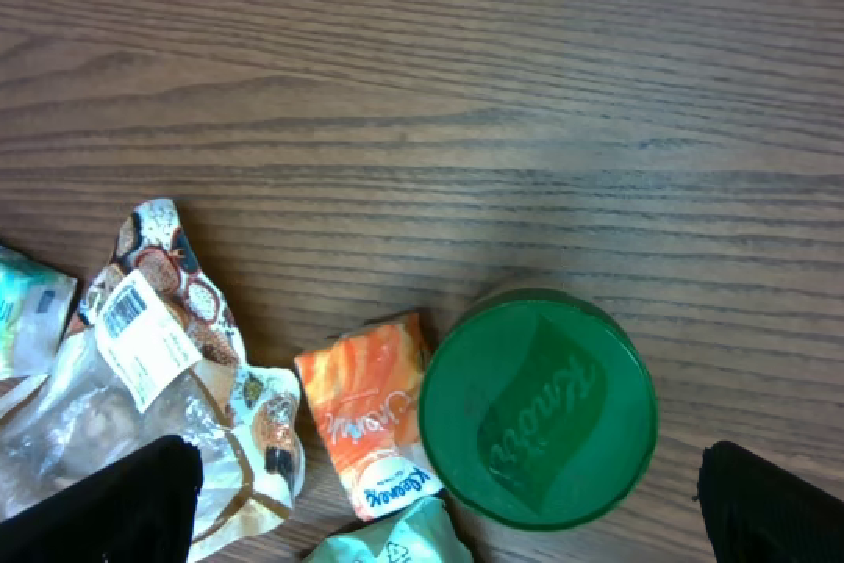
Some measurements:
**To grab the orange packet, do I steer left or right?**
left

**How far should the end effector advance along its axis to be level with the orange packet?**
8.8 centimetres

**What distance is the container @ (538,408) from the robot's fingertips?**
4.7 centimetres

